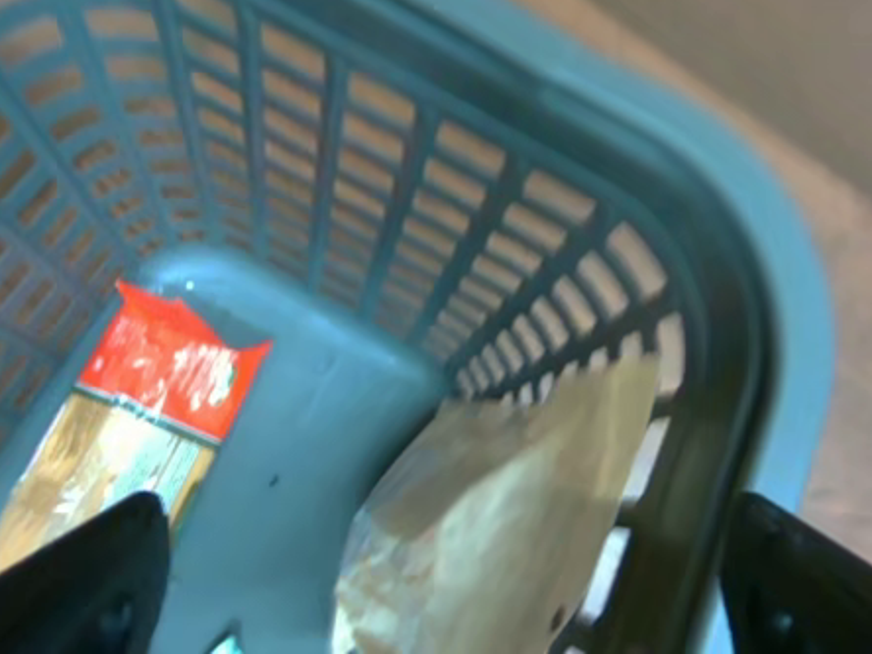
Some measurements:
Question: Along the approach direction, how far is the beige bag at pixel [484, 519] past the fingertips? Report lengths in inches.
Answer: 4

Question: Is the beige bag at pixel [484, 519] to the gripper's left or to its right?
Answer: right

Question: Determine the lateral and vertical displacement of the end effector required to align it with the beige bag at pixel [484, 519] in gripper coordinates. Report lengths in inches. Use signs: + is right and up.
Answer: 1, -4

